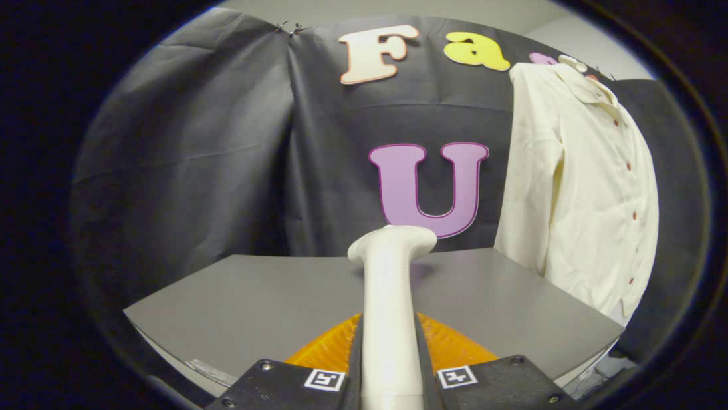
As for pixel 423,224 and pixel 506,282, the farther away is pixel 423,224.
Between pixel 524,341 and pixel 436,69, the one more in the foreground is pixel 524,341.
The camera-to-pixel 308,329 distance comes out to one hundred forty-nine millimetres.
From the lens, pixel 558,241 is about one hundred seventy-eight millimetres away.
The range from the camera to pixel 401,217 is six hundred four millimetres.
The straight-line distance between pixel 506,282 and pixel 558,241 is ninety-one millimetres.
